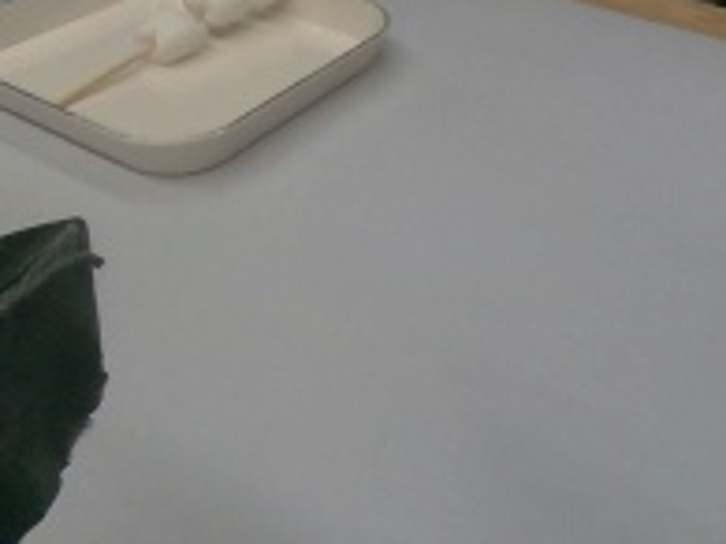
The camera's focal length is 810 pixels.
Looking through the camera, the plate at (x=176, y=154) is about 278 millimeters away.
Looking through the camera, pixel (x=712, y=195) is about 285 millimeters away.
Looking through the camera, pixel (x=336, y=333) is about 231 millimeters away.
